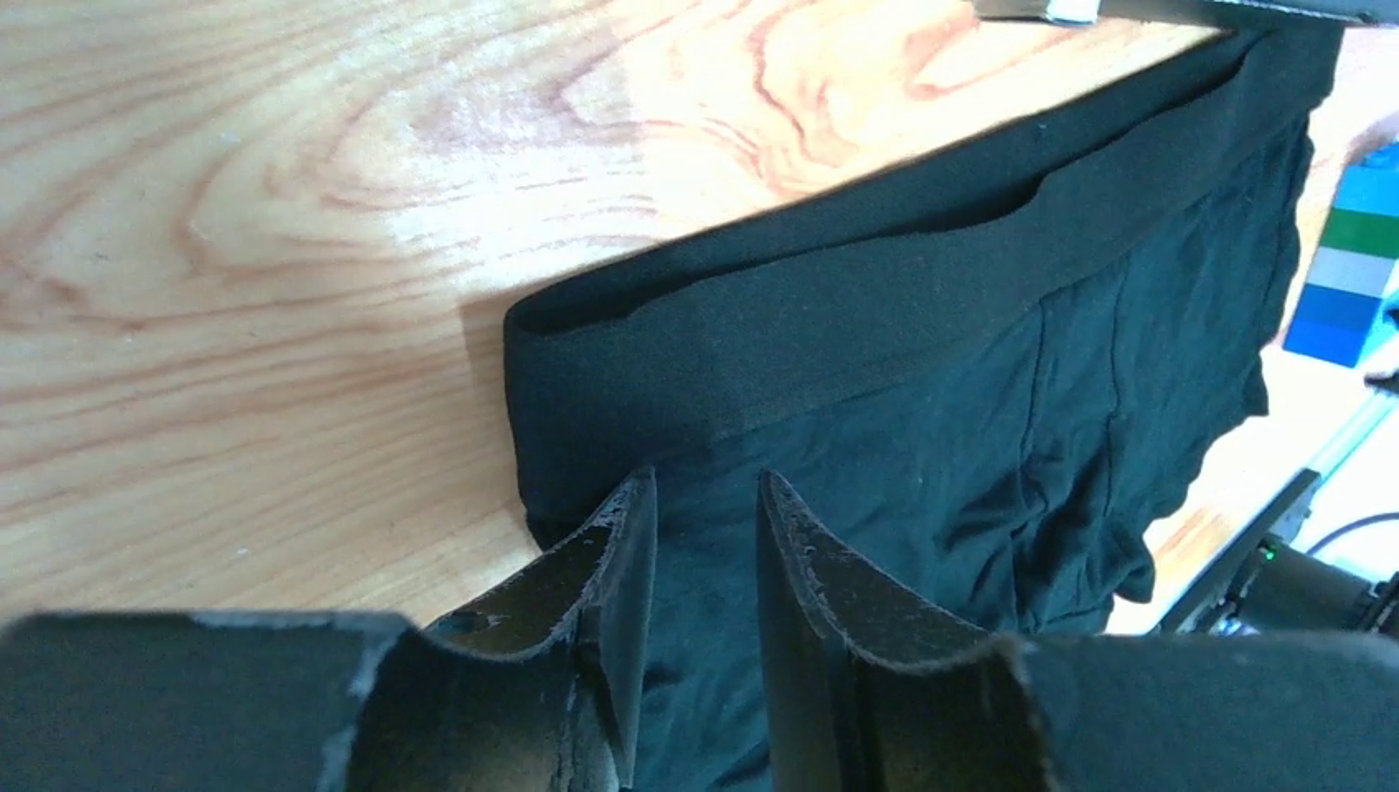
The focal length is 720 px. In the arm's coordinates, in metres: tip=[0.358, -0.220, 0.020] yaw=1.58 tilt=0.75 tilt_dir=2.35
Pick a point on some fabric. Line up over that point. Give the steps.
Fabric: pixel (954, 342)
Where the gripper would land: (686, 471)
Gap right in the picture ≈ 0.076 m
Gap up in the picture ≈ 0.019 m
Picture right, in the arm's axes = (cos(yaw), sin(yaw)) = (cos(1.58), sin(1.58)) = (-0.009, 1.000)
Picture up, in the arm's axes = (-sin(yaw), cos(yaw)) = (-1.000, -0.009)
Move = gap right × picture right + gap up × picture up = 0.076 × (-0.009, 1.000) + 0.019 × (-1.000, -0.009) = (-0.020, 0.076) m
Target = tip + move = (0.358, -0.220) + (-0.020, 0.076) = (0.338, -0.144) m
Distance to move = √((-0.020)² + 0.076²) = 0.079 m
Already lined up (within 0.02 m)? 0.079 ≥ 0.02, so no
